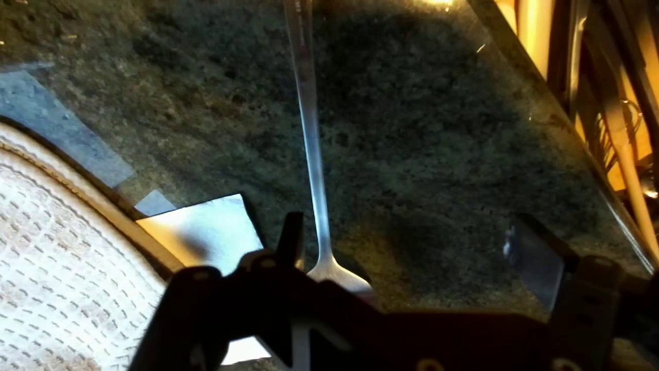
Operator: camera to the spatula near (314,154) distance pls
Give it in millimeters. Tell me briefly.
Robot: Roughly 269 millimeters from the viewpoint.
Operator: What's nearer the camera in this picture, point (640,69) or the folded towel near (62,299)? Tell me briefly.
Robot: The folded towel near (62,299), I think.
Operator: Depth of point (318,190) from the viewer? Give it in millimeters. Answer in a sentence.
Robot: That's 279 millimeters.
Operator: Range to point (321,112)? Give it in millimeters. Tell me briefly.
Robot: Looks like 257 millimeters.
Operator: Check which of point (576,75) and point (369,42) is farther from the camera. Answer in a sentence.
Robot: That would be point (576,75).
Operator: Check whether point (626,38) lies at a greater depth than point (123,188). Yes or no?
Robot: Yes.
